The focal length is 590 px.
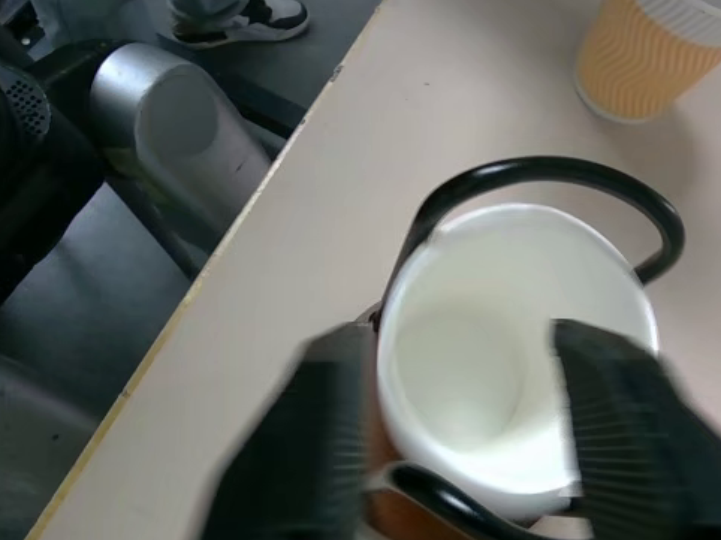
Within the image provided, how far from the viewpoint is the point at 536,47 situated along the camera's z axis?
31.2 cm

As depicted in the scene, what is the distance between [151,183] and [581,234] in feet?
1.219

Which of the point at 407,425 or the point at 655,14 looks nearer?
the point at 407,425

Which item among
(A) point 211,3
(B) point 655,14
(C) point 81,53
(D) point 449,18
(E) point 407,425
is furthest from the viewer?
(A) point 211,3

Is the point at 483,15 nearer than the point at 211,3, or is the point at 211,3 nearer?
the point at 483,15

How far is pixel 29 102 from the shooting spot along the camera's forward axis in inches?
13.77

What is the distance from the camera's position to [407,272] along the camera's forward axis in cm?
14.8

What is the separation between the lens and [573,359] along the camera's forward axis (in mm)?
84

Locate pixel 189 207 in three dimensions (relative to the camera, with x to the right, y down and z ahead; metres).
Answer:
(-0.132, -0.049, 0.469)

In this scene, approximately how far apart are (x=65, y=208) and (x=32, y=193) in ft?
0.099

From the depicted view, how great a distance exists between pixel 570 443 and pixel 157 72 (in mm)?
401

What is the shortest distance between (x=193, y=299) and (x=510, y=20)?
0.222m

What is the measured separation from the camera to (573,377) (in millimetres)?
84

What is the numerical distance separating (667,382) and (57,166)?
1.262 ft

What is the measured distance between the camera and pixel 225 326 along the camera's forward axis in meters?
0.245

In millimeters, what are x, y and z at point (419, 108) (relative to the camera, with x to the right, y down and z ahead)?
(29, -80, 292)

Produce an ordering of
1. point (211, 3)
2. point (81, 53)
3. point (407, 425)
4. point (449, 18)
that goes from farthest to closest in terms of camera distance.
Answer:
point (211, 3) > point (81, 53) > point (449, 18) > point (407, 425)

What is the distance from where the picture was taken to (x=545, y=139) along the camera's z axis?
291mm

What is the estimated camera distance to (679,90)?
26.7 centimetres

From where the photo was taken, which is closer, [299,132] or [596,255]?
[596,255]

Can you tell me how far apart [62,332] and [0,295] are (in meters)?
0.564

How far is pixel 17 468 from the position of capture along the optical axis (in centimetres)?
37.8

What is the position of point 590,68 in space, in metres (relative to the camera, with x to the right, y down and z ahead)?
(0.113, -0.099, 0.284)
